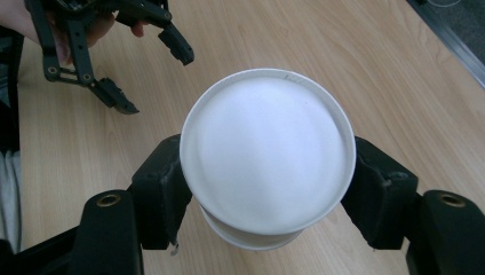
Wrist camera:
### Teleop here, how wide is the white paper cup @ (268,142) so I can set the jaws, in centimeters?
5.3

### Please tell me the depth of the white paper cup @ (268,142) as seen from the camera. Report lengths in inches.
3.1

